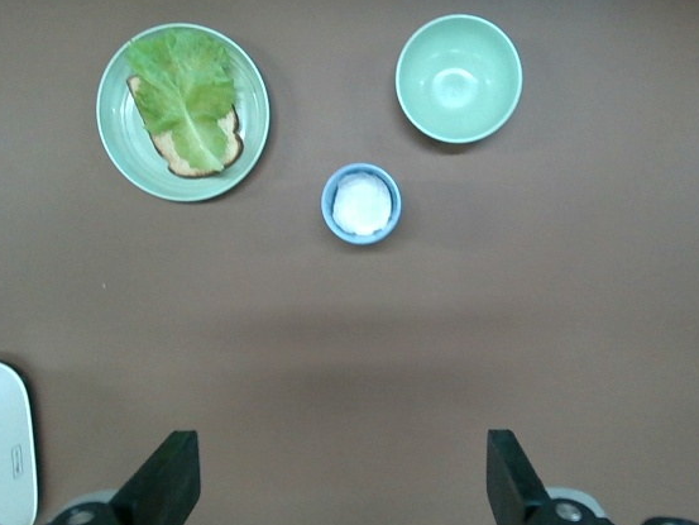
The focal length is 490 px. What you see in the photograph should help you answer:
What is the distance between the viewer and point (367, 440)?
617 millimetres

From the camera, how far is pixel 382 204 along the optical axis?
0.543 metres

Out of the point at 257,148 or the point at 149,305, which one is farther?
the point at 149,305

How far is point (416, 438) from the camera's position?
0.612 m

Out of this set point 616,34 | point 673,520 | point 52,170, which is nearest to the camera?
point 673,520

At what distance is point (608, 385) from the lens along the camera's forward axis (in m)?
0.589

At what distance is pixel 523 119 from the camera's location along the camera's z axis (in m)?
0.565

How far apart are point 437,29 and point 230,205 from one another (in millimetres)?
312

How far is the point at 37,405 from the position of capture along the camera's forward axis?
2.114 ft

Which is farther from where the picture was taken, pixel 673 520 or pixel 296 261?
pixel 296 261

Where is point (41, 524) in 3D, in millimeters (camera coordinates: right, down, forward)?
(-400, 340, 659)

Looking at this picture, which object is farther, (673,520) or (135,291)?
(135,291)

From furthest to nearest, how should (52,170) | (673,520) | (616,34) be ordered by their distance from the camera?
1. (52,170)
2. (616,34)
3. (673,520)

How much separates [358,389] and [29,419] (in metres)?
0.414

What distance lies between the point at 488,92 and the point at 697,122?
0.255 meters

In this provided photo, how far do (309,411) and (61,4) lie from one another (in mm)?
573

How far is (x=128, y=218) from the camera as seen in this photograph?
611 mm

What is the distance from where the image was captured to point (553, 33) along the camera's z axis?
1.817ft

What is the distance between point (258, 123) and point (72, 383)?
404 millimetres

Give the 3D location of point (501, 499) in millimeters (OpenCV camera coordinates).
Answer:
(42, 65, 132)

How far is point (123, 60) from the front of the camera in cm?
56.7

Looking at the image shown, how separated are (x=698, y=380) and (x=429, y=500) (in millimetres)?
367

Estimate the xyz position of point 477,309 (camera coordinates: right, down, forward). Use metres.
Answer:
(0.156, 0.057, 0.591)
